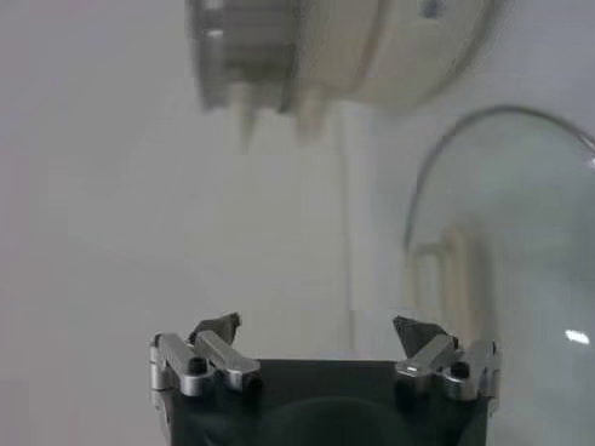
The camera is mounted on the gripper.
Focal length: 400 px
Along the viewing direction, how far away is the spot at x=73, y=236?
~64.6 centimeters
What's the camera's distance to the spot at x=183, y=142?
~67.5 centimeters
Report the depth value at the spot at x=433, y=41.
~29.4 centimeters
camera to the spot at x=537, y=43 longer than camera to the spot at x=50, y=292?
no
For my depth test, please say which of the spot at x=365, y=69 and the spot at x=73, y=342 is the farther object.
the spot at x=73, y=342
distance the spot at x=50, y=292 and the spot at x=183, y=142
~32.3 centimeters
